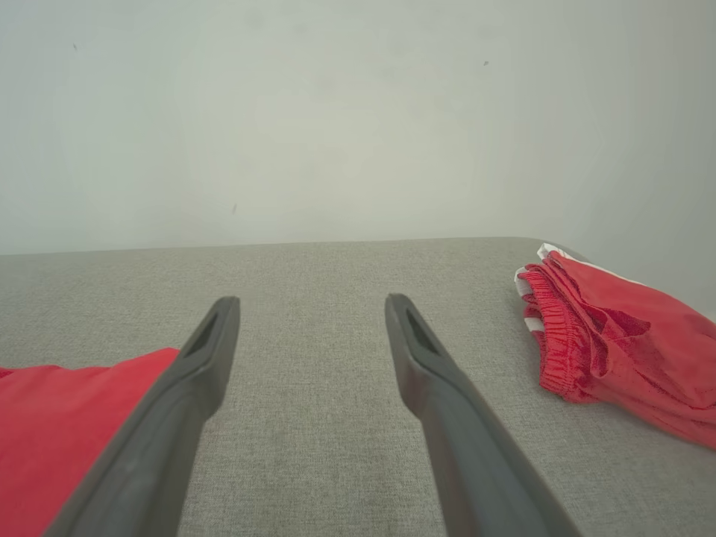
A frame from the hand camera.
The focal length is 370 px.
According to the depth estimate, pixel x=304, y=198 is 595 millimetres from the camera.
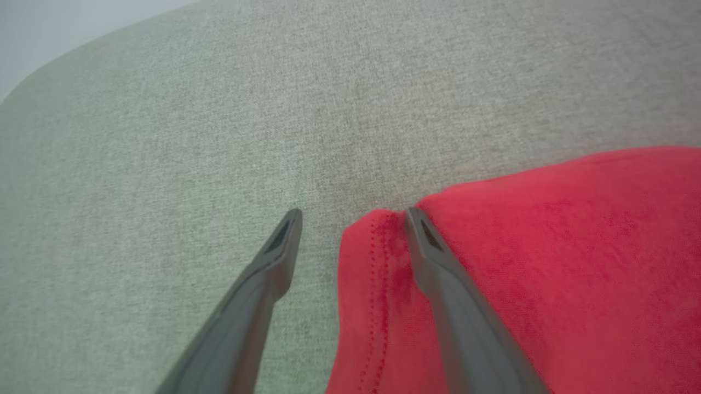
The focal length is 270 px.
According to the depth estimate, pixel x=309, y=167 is 118 millimetres from the camera.
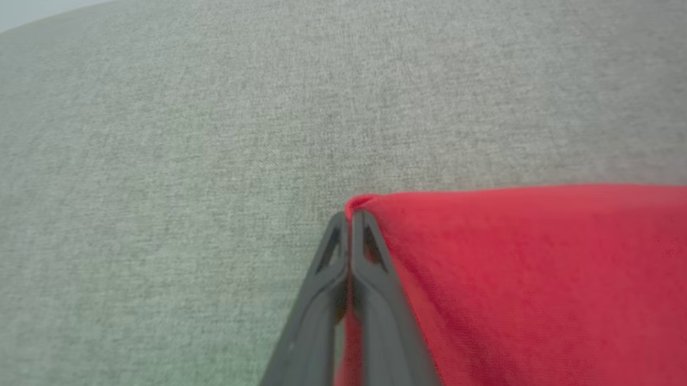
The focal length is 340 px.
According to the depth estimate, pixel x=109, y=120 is 139 millimetres from the camera.
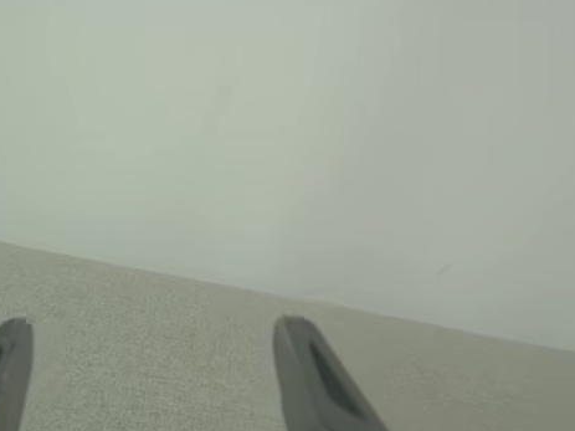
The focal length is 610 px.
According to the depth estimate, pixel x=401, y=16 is 605 millimetres from the camera.
